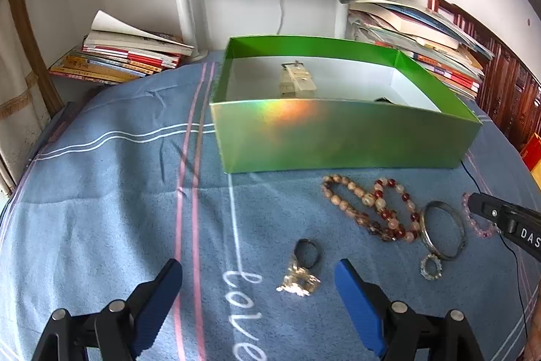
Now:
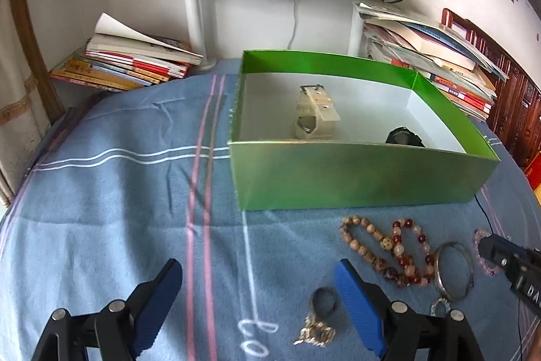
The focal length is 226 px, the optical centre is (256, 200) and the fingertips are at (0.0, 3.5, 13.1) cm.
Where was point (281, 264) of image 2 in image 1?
[264, 219]
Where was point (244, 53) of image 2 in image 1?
[230, 39]
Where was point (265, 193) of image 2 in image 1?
[249, 156]
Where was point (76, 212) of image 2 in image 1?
[75, 190]
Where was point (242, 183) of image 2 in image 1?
[225, 143]
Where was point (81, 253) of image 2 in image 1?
[78, 224]
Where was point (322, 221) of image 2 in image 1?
[304, 180]
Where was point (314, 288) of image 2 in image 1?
[296, 239]
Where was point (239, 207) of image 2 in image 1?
[225, 170]
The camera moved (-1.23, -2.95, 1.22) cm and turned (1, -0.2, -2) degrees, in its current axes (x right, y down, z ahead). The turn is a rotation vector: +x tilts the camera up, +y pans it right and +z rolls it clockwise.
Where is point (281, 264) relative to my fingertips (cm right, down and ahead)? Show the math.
Same point in image 1: (264, 219)
Lens distortion: small
Without the rotation = (264, 219) rotated by (-1, 0.2, 2) degrees = (264, 223)
Disparity in y = 223 - 264 = -41 px
Pixels from centre = 223 - 200 = 23 px
Depth = (focal length * move down - pixels from centre * move ahead) / disparity = (226 * (-2.95) - 23 * 1.22) / (-41) = (-666.7 - 28.06) / (-41) = -694.76 / (-41) = 16.9 cm
Right of the camera: about 1.9 cm
Down from the camera: about 5.0 cm
From the fingertips = (right, down, depth) - fingertips = (1.9, 5.0, 16.9) - (0.0, 3.5, 13.1) = (1.9, 1.5, 3.8) cm
Between the fingers? no
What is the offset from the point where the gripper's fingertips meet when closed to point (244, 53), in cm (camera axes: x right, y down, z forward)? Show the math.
Same point in image 1: (230, 39)
Lens distortion: too large to triangulate
Depth by eye: about 24.5 cm
Right of the camera: about -1.6 cm
Down from the camera: about -18.9 cm
From the fingertips = (right, down, depth) - fingertips = (-1.6, -18.9, 24.5) - (0.0, 3.5, 13.1) = (-1.6, -22.4, 11.4) cm
Between the fingers? no
